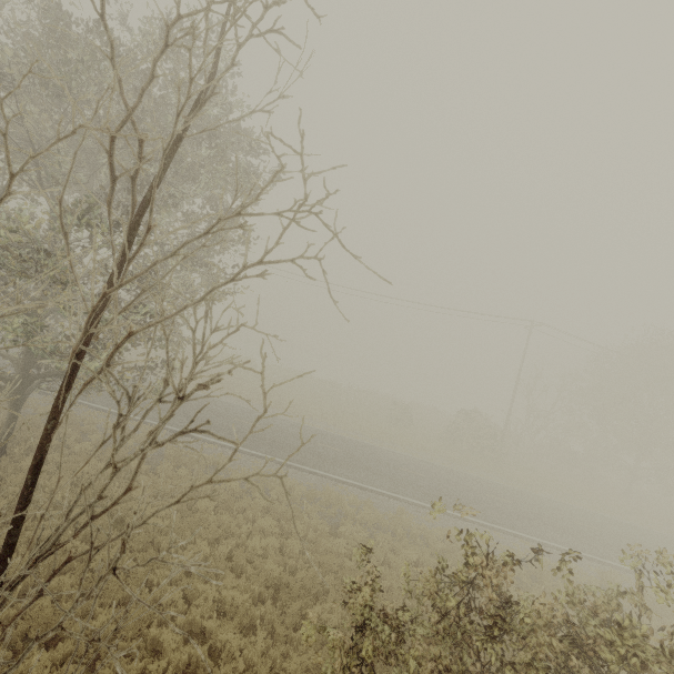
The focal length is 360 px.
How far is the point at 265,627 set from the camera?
8.29m

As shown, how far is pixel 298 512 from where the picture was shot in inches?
494

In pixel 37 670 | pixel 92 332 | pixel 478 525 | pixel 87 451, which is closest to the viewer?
pixel 92 332

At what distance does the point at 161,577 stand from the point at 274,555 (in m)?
3.02

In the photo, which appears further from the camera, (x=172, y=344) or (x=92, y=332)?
(x=172, y=344)

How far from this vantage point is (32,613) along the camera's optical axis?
21.8ft

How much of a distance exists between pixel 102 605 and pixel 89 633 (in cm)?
65

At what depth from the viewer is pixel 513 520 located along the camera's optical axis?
17.8 metres

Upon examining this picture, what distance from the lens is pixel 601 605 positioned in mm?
5563

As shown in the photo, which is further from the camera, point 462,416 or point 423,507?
point 462,416

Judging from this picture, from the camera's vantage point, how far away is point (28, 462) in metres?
11.2

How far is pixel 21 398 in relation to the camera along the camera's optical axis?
11.5 meters

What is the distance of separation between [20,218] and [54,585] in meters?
7.60

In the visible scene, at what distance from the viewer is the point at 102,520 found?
32.1 feet

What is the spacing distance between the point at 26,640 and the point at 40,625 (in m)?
0.45

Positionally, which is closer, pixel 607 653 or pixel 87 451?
pixel 607 653

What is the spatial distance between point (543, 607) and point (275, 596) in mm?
6708

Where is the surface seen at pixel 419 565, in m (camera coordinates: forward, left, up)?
(12.41, -2.86, -7.97)

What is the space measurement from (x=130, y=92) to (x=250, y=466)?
1398 centimetres

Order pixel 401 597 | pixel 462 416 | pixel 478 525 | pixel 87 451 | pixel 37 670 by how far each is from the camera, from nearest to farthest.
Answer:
pixel 37 670
pixel 401 597
pixel 87 451
pixel 478 525
pixel 462 416

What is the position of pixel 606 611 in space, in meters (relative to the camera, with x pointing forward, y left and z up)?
(5.24, -3.97, -4.04)
